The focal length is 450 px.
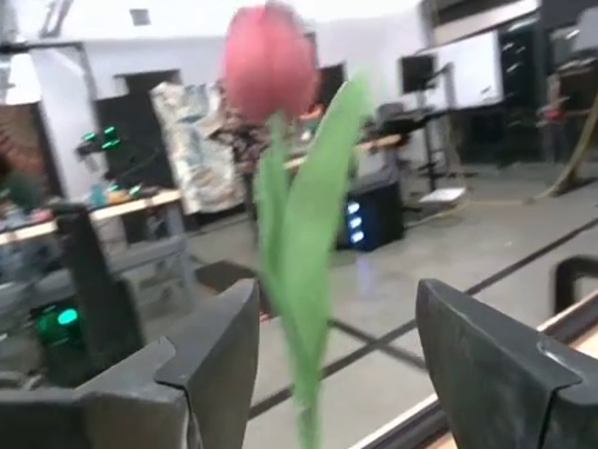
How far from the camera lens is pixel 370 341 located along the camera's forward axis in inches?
90.14

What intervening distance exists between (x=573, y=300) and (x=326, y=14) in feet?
16.50

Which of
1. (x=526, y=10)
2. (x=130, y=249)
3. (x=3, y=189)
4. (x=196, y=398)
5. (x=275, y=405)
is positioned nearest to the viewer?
(x=196, y=398)

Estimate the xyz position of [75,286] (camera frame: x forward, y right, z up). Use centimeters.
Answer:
(159.6, -80.4, -22.3)

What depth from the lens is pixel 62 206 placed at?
1549 millimetres

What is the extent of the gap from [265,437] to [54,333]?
1.31m

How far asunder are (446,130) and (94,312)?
4718 millimetres

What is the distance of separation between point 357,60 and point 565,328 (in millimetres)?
5139

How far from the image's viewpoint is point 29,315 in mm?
2382

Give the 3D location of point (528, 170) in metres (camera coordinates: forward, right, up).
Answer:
(5.252, 2.700, 0.635)

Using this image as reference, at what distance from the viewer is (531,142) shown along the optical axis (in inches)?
194.24

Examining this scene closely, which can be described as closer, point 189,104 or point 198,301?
point 198,301

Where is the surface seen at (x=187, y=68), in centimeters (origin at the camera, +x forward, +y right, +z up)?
(495.8, -124.6, 173.7)

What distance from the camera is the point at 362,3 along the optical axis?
5085 mm

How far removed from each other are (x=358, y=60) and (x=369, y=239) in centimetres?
255.8

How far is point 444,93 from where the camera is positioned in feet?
14.29

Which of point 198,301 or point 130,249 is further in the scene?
point 198,301

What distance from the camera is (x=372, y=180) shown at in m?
3.85

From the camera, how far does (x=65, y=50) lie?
323.1 centimetres

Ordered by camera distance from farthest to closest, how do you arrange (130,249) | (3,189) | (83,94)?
1. (83,94)
2. (3,189)
3. (130,249)

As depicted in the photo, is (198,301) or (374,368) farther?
(198,301)

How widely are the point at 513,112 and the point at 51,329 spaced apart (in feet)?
16.15

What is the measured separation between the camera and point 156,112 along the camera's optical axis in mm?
5046
